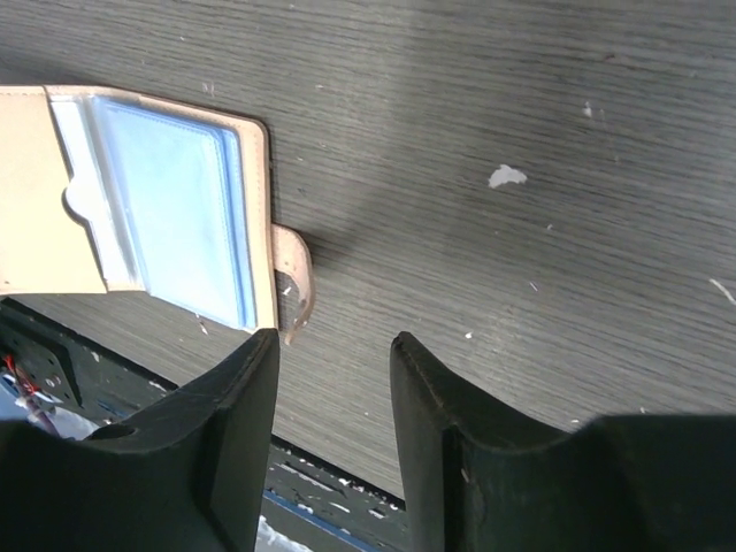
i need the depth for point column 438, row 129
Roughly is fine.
About 15 cm
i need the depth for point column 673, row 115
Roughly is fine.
About 12 cm
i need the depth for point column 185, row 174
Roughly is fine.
About 19 cm
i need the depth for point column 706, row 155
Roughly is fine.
About 12 cm
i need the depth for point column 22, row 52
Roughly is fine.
About 20 cm
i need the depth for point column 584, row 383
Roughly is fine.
About 17 cm
